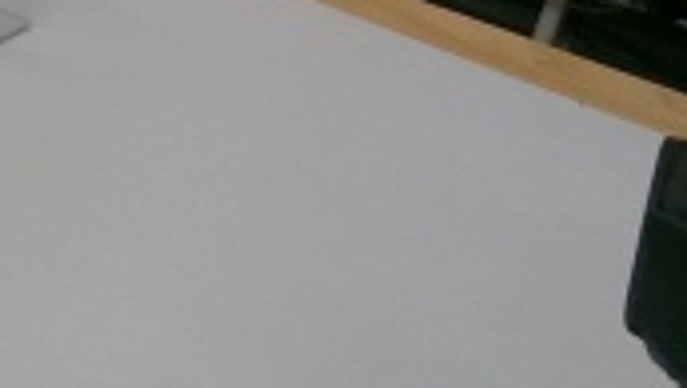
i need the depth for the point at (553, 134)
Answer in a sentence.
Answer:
The point at (553, 134) lies at roughly 17.8 in from the camera.
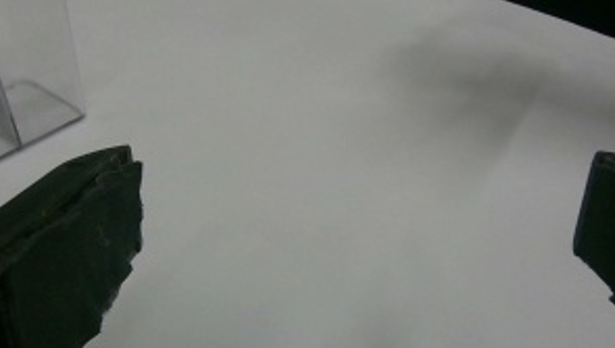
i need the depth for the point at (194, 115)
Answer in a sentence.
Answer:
The point at (194, 115) lies at roughly 11.1 in from the camera.
